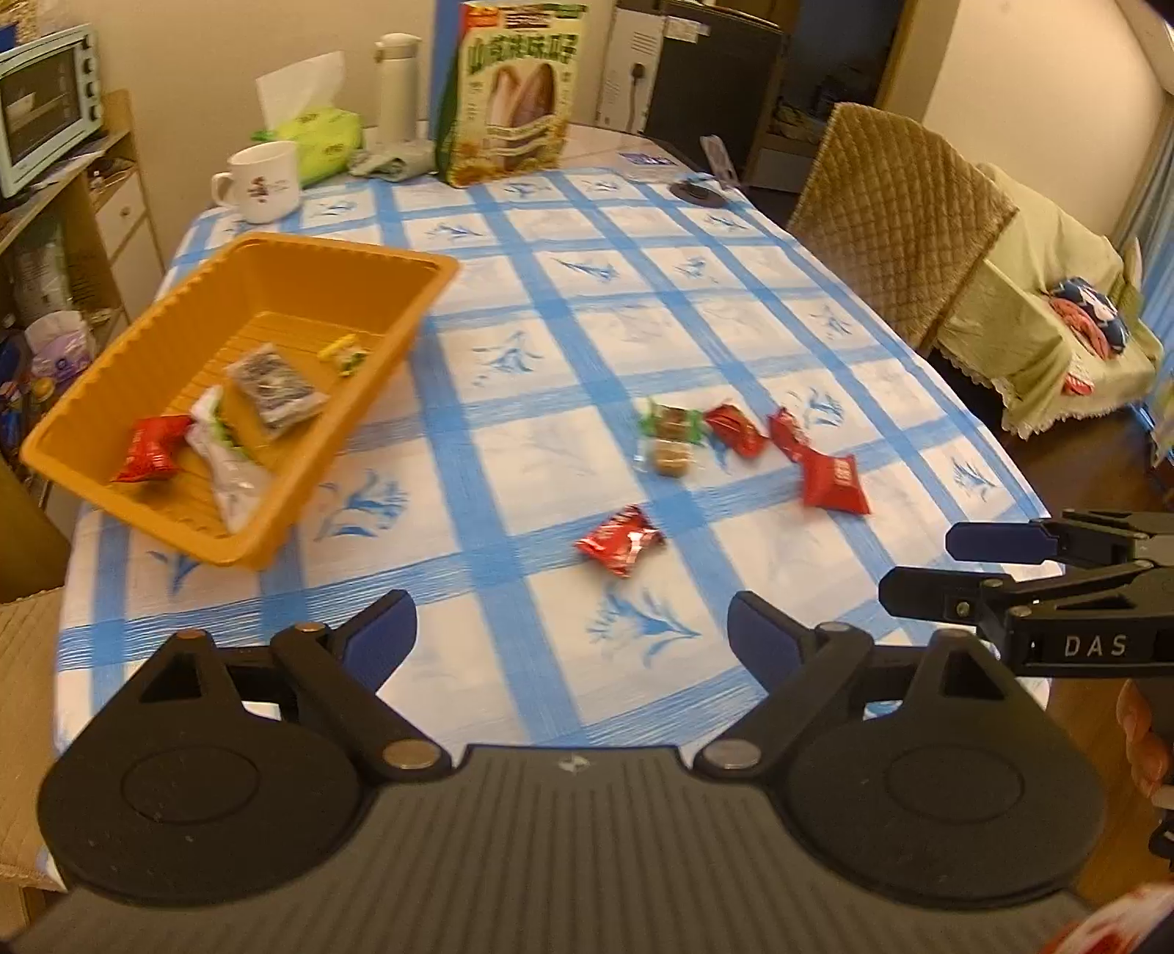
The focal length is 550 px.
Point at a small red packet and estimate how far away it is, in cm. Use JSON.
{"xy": [621, 539], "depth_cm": 29.6}
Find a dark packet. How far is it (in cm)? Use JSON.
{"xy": [274, 386], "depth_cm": 32.1}
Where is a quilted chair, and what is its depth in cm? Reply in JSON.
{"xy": [902, 213], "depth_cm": 81.3}
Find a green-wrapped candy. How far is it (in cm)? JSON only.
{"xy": [672, 425], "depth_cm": 36.1}
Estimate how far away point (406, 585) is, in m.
0.27
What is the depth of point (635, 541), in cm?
29.6
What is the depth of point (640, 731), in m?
0.24
